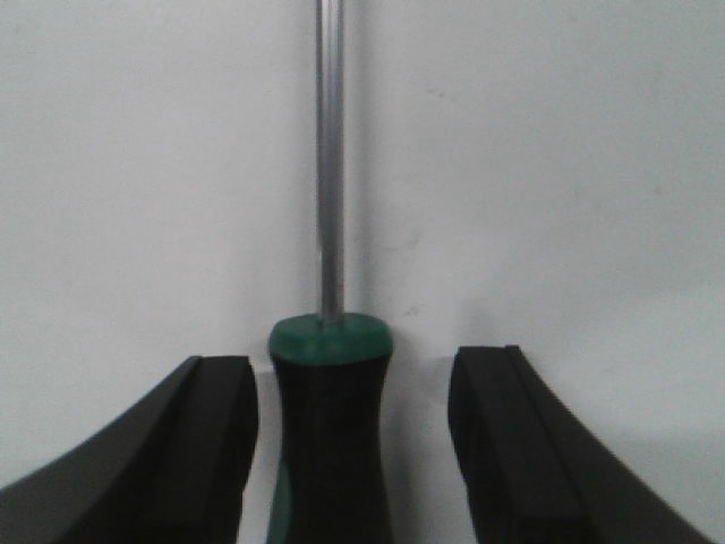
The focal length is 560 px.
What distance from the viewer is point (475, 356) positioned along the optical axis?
107 mm

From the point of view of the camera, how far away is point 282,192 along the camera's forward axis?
0.136 meters

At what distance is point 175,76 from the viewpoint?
13.2 centimetres

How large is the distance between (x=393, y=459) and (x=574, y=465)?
72 mm

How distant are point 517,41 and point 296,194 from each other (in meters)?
0.060

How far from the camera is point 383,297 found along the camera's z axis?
0.137 m

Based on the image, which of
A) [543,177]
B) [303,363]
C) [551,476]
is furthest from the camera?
[543,177]

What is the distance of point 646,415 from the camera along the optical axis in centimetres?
12.7

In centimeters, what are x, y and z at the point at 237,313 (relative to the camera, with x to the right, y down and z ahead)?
(-2.8, 1.7, 14.2)

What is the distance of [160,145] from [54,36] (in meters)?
0.037

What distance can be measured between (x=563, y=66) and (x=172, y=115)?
0.291 ft

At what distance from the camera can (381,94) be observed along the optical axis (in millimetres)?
132

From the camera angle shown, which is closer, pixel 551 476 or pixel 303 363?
pixel 551 476

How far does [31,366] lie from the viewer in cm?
15.1

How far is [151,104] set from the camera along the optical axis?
0.133 metres

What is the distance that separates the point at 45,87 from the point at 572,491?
0.454 feet

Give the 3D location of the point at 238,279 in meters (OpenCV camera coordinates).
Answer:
(-0.028, 0.008, 0.141)

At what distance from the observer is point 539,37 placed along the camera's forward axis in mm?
119

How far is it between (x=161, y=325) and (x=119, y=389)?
0.84 inches

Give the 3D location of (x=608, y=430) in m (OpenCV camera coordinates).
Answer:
(0.060, 0.042, 0.131)

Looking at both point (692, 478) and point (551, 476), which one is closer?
point (551, 476)

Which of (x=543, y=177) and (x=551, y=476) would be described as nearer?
(x=551, y=476)

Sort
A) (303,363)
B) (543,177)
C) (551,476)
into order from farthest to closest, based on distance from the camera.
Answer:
1. (543,177)
2. (303,363)
3. (551,476)
